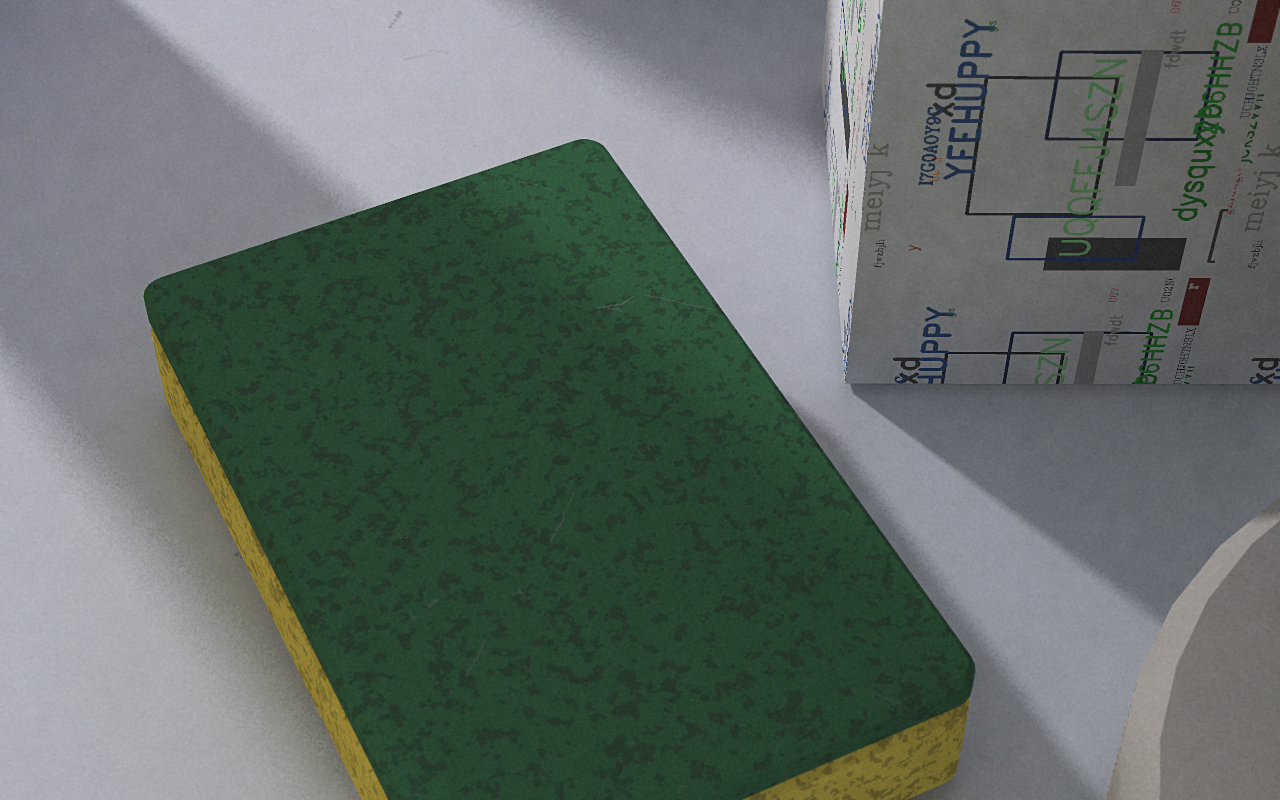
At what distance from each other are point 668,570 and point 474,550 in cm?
2.6

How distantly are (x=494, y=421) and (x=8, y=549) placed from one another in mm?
75

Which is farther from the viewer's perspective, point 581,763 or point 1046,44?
point 1046,44

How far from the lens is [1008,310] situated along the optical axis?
0.357 metres

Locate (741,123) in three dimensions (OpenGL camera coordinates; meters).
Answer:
(0.017, 0.047, -0.409)

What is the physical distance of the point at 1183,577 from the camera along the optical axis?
0.345 m

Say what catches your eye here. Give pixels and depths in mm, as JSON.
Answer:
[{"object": "sponge", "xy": [548, 509], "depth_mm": 321}]

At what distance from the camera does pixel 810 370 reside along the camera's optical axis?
1.219 ft

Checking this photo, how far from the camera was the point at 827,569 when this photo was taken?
315 mm

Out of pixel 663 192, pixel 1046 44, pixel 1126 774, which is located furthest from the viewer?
pixel 663 192

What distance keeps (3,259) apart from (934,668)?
0.171m

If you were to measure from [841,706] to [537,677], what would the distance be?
0.038 meters

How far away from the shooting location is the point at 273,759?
0.324 metres

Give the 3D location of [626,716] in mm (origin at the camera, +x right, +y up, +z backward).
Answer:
(-2, -39, -299)

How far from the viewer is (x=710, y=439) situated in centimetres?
32.9

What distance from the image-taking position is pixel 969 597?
343 mm

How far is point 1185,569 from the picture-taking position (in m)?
0.346

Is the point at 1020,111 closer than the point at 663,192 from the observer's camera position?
Yes
